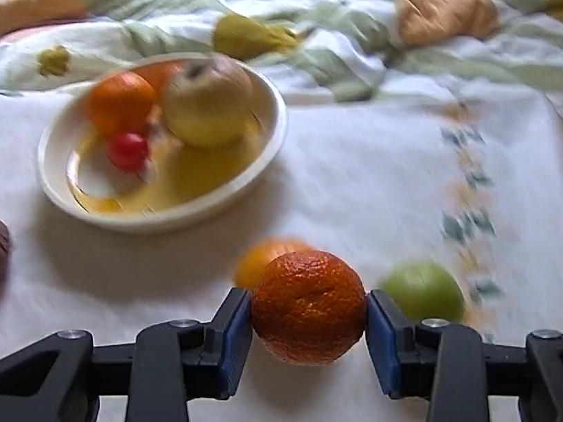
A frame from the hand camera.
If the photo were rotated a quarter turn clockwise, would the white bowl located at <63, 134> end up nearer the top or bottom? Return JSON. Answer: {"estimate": "top"}
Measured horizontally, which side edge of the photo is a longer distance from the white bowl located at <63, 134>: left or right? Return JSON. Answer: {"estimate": "right"}
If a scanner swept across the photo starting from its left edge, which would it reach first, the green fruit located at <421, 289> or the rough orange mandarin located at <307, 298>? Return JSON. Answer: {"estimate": "the rough orange mandarin"}
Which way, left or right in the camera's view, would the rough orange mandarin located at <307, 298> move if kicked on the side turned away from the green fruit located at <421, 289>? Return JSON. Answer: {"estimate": "right"}
